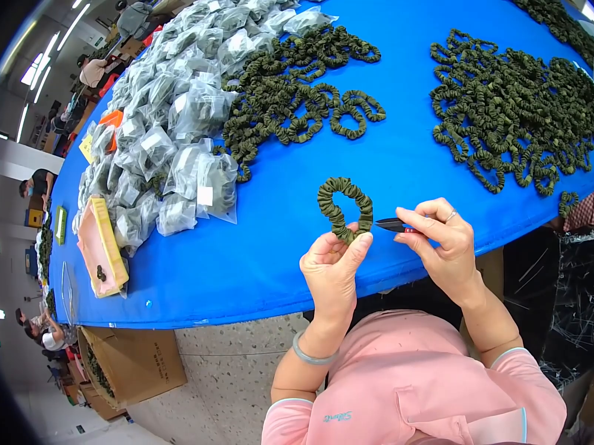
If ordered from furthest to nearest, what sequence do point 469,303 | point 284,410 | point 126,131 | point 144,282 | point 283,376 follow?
1. point 144,282
2. point 126,131
3. point 283,376
4. point 284,410
5. point 469,303

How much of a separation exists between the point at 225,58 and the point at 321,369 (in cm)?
68.0

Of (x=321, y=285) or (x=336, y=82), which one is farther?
(x=336, y=82)

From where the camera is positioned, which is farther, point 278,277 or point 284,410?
point 278,277

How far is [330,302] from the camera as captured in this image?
240 mm

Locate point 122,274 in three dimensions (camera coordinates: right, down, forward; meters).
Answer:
(-0.454, 0.131, 0.449)

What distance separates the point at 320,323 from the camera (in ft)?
0.829

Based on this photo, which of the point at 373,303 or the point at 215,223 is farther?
the point at 373,303

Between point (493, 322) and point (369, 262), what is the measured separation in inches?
8.77

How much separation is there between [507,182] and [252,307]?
1.684 ft

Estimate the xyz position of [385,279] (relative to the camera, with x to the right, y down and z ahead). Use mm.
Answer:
(134, 88, 323)

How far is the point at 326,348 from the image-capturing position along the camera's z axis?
272 mm

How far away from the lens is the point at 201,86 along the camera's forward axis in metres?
0.374

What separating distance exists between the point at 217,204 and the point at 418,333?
420 millimetres

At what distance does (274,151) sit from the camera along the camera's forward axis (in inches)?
16.36

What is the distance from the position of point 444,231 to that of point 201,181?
40.1 centimetres

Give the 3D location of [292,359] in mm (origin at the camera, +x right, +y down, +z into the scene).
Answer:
(-11, 212, 308)

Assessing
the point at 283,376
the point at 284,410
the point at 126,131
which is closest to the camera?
the point at 284,410

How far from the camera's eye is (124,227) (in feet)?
1.474

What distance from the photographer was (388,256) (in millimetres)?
326

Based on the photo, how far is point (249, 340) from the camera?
3.925 ft

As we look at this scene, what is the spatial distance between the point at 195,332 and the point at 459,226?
164.0 cm

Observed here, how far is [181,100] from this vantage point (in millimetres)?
419
